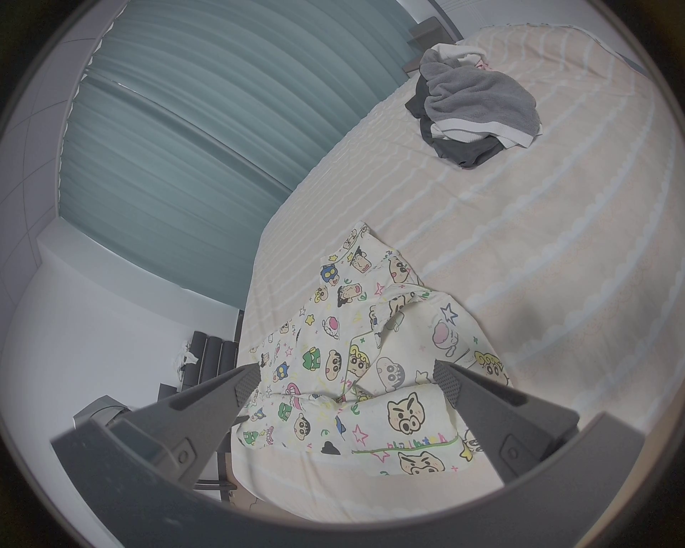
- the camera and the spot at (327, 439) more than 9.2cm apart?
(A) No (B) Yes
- (B) Yes
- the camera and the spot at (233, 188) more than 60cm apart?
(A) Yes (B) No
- (A) Yes
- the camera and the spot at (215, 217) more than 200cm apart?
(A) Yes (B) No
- (B) No
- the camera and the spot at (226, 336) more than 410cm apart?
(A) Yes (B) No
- (B) No
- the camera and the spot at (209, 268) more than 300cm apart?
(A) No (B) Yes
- (A) No
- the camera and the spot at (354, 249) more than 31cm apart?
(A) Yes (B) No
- (A) Yes
